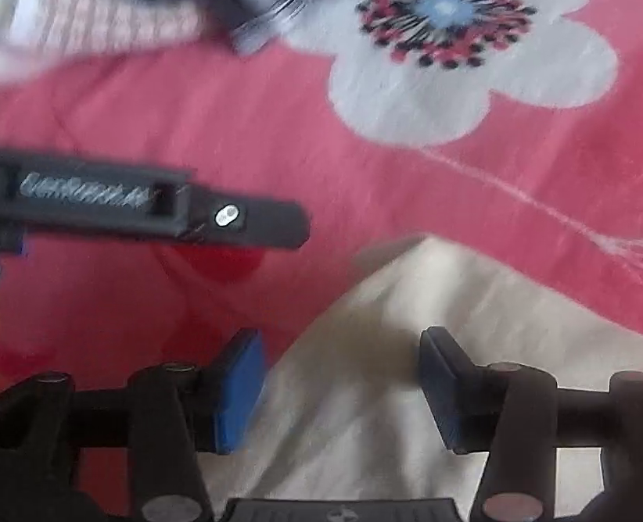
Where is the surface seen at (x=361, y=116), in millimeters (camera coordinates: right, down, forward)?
(22, -81, 318)

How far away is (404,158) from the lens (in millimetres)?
298

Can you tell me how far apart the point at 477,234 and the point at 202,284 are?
130mm

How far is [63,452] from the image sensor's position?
0.072m

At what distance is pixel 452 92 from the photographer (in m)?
0.319

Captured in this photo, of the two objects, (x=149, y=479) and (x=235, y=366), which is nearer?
(x=149, y=479)

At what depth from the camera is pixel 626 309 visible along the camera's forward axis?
23.0cm

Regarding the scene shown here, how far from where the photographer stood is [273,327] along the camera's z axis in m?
0.252

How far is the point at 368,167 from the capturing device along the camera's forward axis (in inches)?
11.69

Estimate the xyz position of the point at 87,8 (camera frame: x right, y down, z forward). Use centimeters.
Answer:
(-14.6, -15.1, 31.1)

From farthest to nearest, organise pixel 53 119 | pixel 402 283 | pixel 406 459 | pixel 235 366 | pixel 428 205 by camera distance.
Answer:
1. pixel 53 119
2. pixel 428 205
3. pixel 402 283
4. pixel 406 459
5. pixel 235 366

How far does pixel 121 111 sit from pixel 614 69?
12.09 inches

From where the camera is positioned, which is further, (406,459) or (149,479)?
(406,459)

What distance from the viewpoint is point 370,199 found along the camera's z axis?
285mm

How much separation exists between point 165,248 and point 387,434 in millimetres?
170

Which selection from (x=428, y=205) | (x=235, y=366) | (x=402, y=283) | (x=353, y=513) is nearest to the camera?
(x=353, y=513)

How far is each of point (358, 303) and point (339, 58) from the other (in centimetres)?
21.8

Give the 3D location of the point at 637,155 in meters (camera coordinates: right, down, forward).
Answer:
(0.171, -0.053, 0.276)

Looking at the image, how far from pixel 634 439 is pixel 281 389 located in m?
0.113

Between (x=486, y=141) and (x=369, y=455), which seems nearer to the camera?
(x=369, y=455)

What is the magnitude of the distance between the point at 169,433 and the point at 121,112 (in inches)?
11.46

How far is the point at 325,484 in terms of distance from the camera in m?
0.139

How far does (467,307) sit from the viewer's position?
0.175 metres
